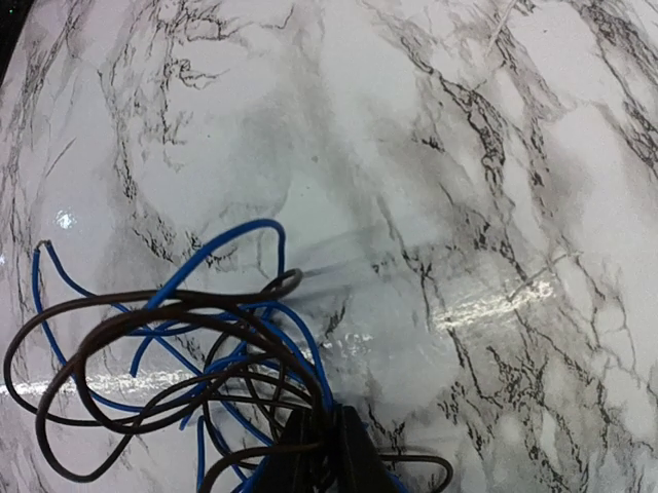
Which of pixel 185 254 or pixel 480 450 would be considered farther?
pixel 185 254

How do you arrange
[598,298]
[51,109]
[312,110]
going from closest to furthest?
1. [598,298]
2. [312,110]
3. [51,109]

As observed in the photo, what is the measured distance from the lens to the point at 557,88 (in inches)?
3.95

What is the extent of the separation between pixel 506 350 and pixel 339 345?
0.05 metres

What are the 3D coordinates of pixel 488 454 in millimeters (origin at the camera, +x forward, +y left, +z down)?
(85, -50, 63)

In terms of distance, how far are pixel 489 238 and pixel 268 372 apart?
79 millimetres

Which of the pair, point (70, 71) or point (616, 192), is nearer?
point (616, 192)

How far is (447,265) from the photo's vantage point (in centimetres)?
9.9

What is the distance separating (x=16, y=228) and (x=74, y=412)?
0.11 m

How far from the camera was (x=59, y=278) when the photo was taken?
0.14 meters

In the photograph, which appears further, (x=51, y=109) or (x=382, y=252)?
(x=51, y=109)

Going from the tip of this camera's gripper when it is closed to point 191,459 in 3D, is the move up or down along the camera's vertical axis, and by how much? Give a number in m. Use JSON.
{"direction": "down", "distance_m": 0.025}

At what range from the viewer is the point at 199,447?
0.10 metres

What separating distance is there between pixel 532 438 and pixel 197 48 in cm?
20.0

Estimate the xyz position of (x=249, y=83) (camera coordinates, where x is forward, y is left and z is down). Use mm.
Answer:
(129, 28, -63)

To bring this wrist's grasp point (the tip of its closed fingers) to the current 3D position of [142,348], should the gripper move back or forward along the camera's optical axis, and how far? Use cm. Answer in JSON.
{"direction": "forward", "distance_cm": 2.3}

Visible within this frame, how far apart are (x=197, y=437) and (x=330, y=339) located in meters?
0.06

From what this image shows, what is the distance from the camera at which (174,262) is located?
12.0cm

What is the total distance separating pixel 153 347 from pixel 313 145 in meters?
0.09

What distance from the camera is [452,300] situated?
0.10 metres

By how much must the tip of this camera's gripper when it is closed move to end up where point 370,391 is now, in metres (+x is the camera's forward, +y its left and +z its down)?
(0.004, -0.014, -0.008)

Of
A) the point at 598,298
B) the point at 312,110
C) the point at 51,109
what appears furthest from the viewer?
the point at 51,109

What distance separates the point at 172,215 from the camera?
124mm

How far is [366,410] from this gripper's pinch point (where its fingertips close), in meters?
0.01

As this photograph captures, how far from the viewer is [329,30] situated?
4.95 inches

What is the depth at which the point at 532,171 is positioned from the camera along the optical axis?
0.10 meters

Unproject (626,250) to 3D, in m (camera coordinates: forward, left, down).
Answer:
(0.086, -0.100, 0.002)
